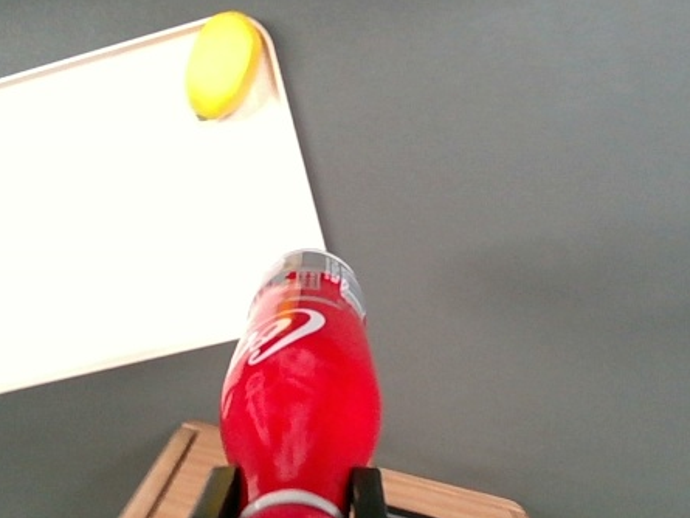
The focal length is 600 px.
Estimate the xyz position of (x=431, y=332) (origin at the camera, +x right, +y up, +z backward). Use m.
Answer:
(0.079, -0.068, -0.548)

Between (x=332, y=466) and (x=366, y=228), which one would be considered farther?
(x=366, y=228)

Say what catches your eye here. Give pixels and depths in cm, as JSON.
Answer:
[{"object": "bottle", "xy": [295, 390], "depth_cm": 16.0}]

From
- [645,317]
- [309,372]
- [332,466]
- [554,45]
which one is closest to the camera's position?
[332,466]

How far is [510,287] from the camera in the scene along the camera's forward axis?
1.772 feet

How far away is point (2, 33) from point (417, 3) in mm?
347

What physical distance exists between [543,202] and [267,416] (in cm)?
42.9

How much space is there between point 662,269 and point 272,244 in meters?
0.35

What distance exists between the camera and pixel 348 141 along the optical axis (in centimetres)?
51.7

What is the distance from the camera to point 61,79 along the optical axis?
50.5cm

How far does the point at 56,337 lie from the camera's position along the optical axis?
21.50 inches

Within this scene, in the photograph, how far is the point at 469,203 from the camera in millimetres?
527

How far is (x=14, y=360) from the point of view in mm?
551

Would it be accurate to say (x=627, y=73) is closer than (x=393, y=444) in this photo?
Yes

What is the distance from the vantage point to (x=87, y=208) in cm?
52.4

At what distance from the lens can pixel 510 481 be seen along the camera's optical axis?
57.5 cm

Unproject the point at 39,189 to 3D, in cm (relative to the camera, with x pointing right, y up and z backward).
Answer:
(-27.0, 6.1, -52.1)

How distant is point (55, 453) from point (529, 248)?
49.4 cm
